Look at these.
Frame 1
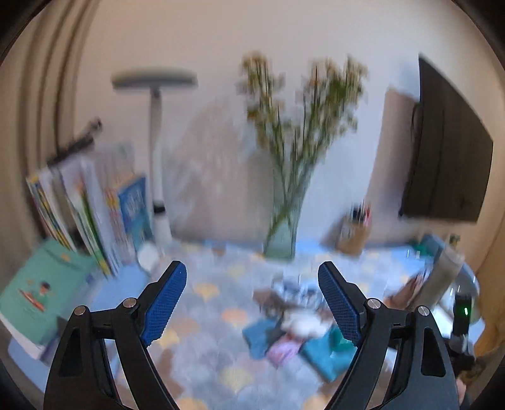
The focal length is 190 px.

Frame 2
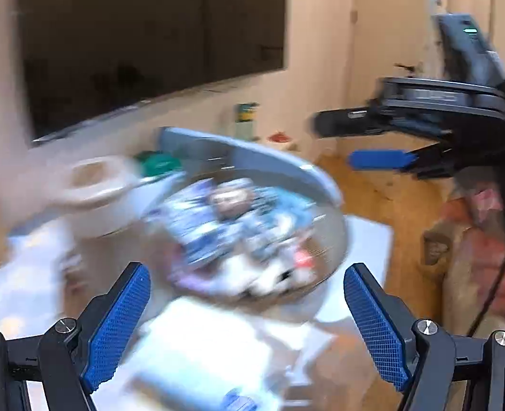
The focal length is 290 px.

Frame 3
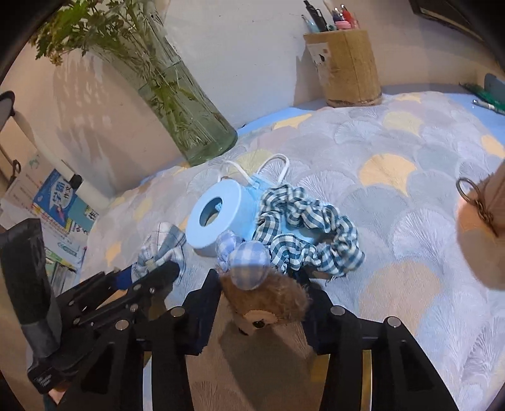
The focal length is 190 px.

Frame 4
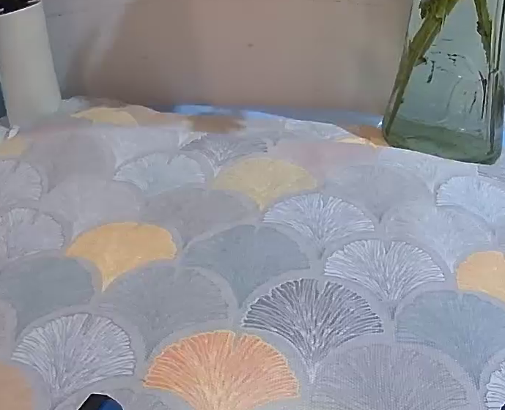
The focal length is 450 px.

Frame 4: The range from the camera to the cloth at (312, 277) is 20 cm.
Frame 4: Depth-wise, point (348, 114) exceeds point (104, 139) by 7 cm.
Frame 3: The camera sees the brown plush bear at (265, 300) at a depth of 9 cm.
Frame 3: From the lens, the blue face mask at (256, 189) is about 16 cm away.
